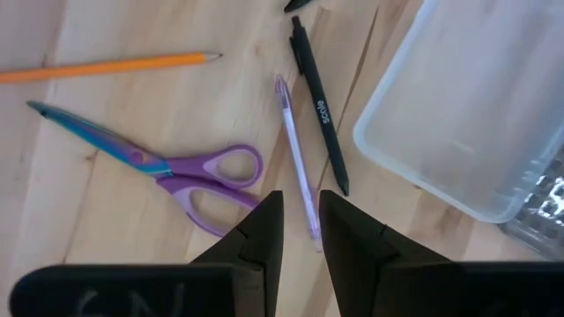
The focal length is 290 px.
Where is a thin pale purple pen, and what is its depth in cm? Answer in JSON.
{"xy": [283, 92], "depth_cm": 22.0}
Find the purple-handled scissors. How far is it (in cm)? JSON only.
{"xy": [185, 174], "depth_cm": 22.3}
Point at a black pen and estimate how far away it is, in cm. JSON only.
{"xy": [298, 40], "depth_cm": 21.4}
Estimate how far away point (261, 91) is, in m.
0.224
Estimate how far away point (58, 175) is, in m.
0.224
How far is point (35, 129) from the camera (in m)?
0.219
